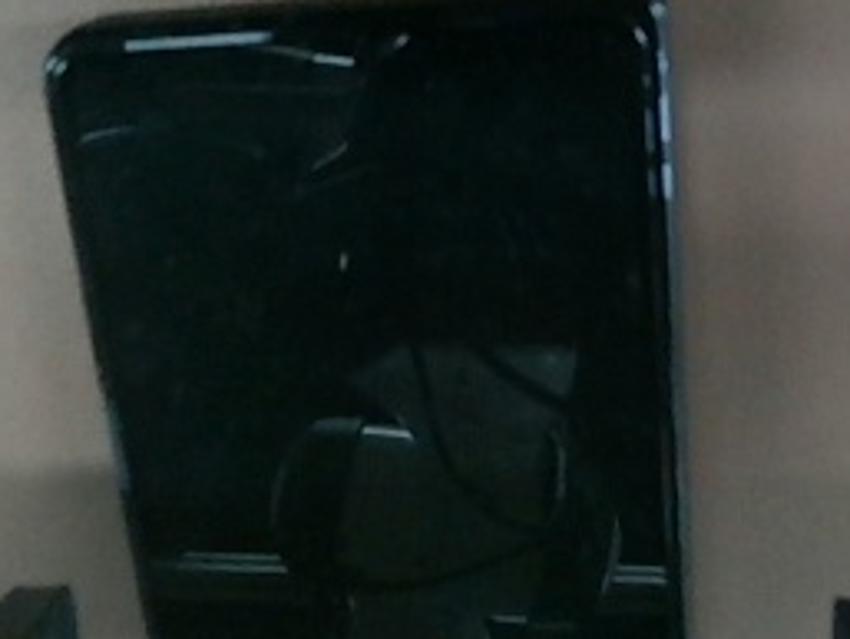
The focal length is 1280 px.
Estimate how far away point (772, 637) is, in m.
0.179
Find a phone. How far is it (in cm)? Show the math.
Location: (378, 223)
Edge pixels: (125, 495), (679, 462)
Span in the image = sqrt((679 - 125)^2 + (495 - 462)^2) = 555 px
Actual span ≈ 6.9 cm
Distance = focal length * actual span / span in the image = 1280 * 6.9 / 555 = 15.9 cm
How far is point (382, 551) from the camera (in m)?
0.160
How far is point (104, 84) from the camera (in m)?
0.144
